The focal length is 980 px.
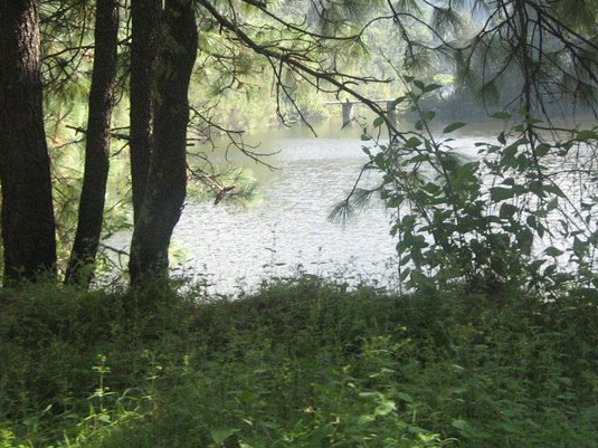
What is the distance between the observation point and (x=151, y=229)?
666cm

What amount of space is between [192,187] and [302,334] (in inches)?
212

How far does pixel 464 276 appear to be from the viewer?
5.40m

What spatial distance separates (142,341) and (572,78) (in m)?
3.01

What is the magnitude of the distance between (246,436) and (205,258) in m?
7.79

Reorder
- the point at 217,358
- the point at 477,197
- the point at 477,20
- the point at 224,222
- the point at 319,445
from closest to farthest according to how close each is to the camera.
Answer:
the point at 319,445, the point at 217,358, the point at 477,197, the point at 477,20, the point at 224,222

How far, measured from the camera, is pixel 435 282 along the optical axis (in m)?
5.35

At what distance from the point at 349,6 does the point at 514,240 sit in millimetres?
2786

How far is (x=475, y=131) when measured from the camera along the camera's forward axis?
1863cm

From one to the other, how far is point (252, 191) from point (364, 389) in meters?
5.61

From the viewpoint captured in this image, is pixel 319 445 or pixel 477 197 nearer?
pixel 319 445

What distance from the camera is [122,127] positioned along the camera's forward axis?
8762 millimetres

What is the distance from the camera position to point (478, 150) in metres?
5.53

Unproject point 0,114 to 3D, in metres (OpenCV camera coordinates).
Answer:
(-1.97, -0.73, 6.48)

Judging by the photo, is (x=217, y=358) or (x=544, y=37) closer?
(x=217, y=358)

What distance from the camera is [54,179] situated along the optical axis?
9.82m

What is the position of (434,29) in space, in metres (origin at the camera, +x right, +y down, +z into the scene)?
(0.89, -1.28, 6.43)

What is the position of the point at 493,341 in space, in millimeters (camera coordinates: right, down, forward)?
(900, 542, 4577)

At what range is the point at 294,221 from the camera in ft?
40.6

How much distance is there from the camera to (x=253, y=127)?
22.1 meters

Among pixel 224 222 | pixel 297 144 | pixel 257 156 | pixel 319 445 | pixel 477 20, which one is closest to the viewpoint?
pixel 319 445

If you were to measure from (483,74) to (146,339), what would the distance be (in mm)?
2732

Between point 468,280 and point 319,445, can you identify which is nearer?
point 319,445
